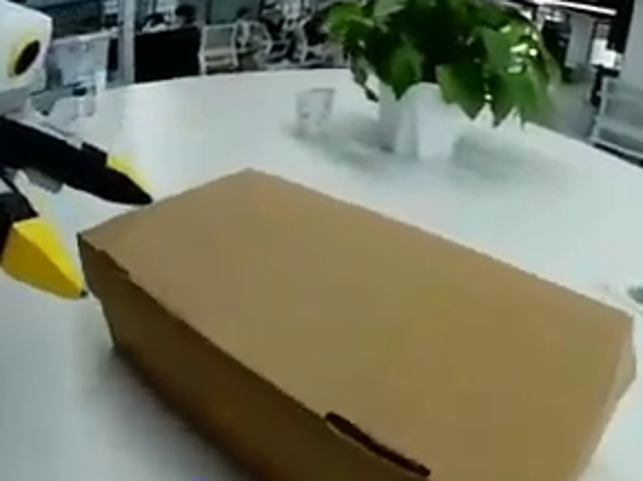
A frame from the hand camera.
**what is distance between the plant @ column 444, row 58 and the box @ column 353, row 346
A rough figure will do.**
55 cm

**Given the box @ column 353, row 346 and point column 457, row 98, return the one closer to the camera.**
the box @ column 353, row 346

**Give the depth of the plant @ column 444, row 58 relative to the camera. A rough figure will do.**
62 cm

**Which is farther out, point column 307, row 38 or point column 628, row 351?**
point column 307, row 38

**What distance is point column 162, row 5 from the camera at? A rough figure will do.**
565 cm

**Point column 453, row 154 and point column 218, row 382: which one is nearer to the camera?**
point column 218, row 382

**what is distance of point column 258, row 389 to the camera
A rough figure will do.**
17 cm

